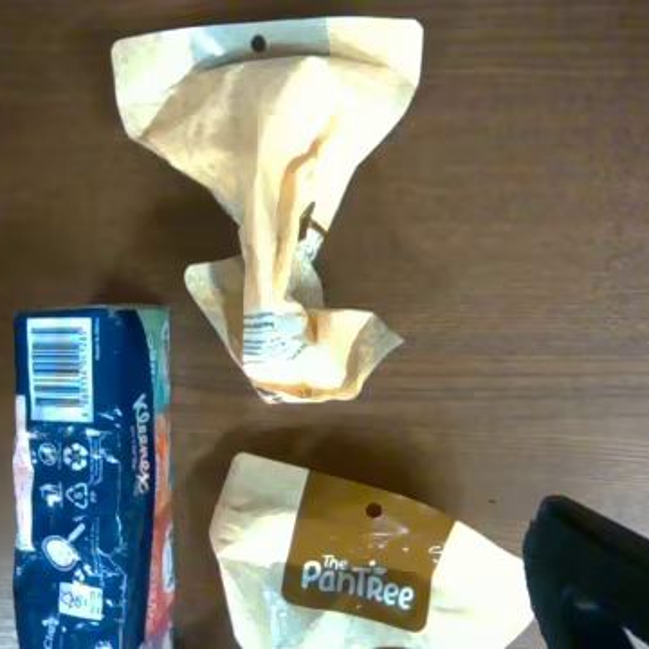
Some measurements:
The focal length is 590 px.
Operator: Give the distance from the end effector fingertips to the pale packet near 354,568. Round it.
Robot: 21 cm
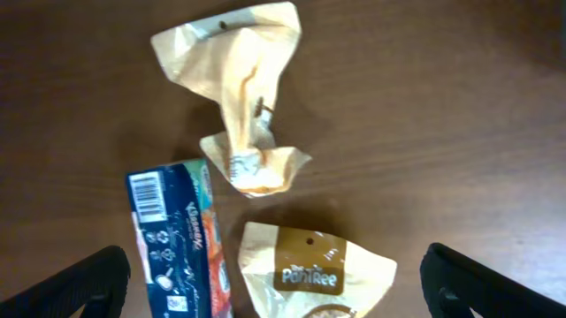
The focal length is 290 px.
Operator: Give the distance from the end effector fingertips to the tan paper packet near 315,277. Round it.
Robot: 20 cm
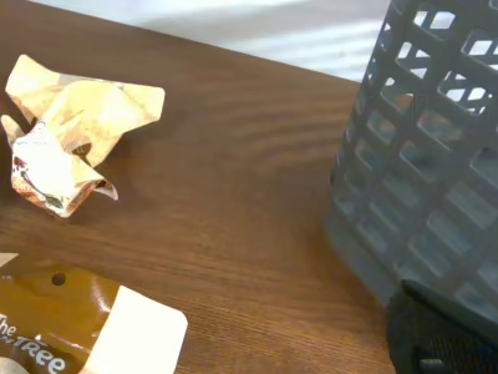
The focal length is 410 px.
Operator: Give the distance from the end effector fingertips to the tan paper packet near 81,111. Round it.
Robot: 26 cm
